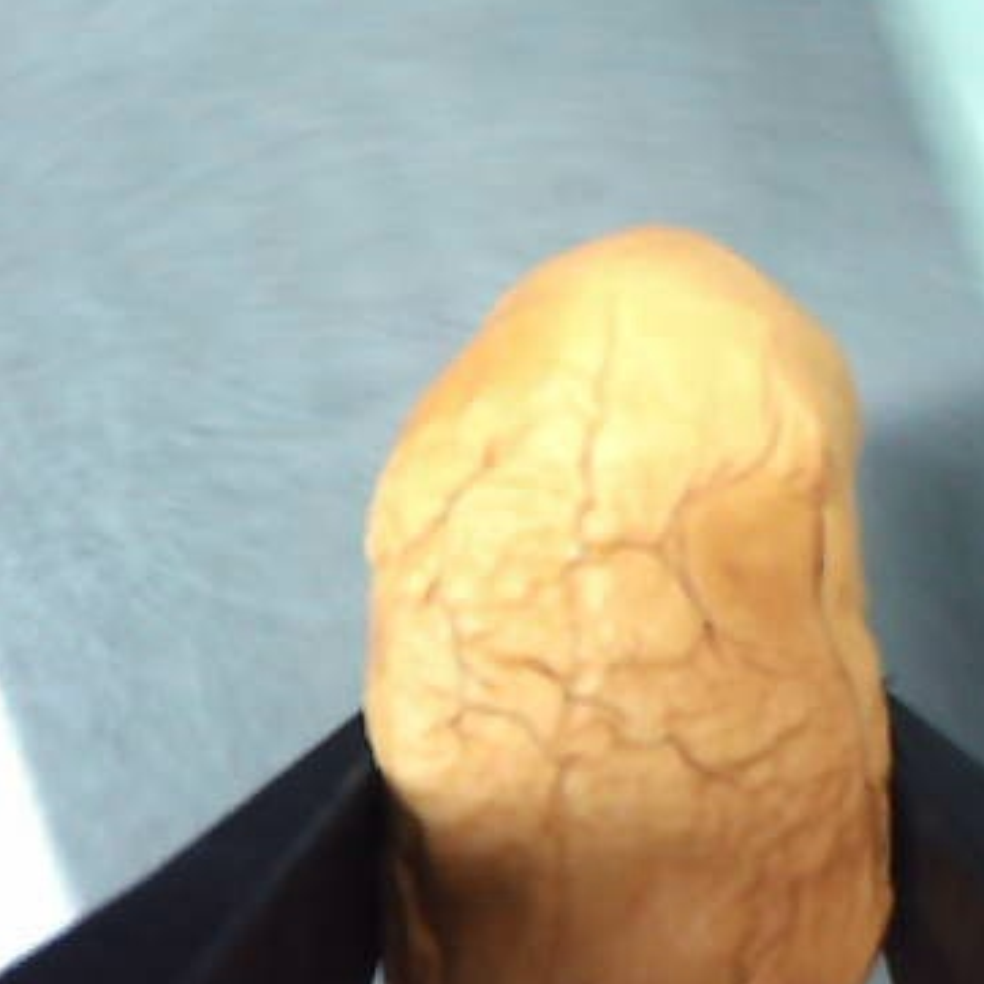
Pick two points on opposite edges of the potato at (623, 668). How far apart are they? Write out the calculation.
Actual size ≈ 4.7 cm
Edge pixels: (369, 689), (873, 648)
Size in the image = sqrt((873 - 369)^2 + (689 - 648)^2) = 506 px
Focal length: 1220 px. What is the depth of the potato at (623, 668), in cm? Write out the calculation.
Distance from the camera = focal length * actual size / size in the image = 1220 * 4.7 / 506 = 11.3 cm
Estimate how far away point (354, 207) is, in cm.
25.2
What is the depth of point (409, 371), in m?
0.250
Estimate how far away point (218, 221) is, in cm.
25.2
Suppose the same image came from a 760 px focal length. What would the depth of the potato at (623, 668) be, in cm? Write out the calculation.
Distance from the camera = focal length * actual size / size in the image = 760 * 4.7 / 506 = 7.1 cm
